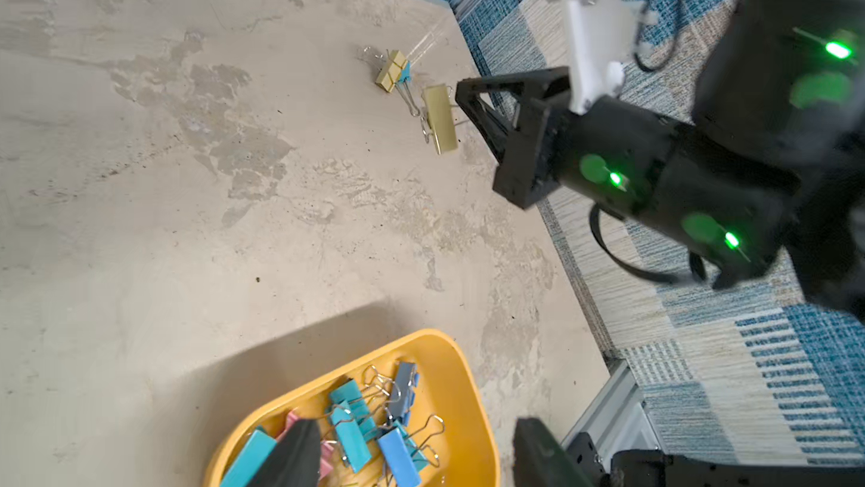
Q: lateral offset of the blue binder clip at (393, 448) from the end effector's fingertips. Estimate: 2.4 cm left.
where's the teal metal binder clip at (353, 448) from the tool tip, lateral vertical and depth You'd move 5.6 cm left, 23.2 cm down and 15.3 cm forward.
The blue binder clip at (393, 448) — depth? Roughly 35.1 cm.
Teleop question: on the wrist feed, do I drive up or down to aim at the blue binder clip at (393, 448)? Down, in its own frame.
